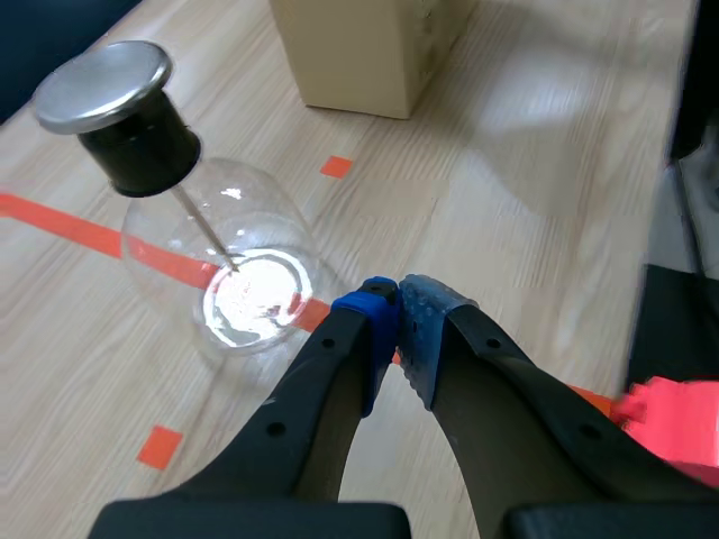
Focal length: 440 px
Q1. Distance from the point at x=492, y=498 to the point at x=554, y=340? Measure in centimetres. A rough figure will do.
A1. 16 cm

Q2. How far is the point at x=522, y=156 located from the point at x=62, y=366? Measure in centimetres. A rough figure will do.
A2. 33 cm

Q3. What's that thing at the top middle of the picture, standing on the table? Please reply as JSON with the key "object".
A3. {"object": "tan box"}

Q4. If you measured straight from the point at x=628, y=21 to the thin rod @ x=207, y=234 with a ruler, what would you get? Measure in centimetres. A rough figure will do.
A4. 37 cm

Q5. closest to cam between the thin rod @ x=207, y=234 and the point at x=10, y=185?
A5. the thin rod @ x=207, y=234

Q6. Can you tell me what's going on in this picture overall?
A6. A robot gripper with its fingertips together is held over a pale wooden table marked with strips of orange-red tape. On the table are a clear rounded container with a black and silver top, a tan box, and a bright pinkish-red object at the right edge. Nothing appears to be held in the gripper.

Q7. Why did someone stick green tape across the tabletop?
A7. The tape is orange-red, not green.

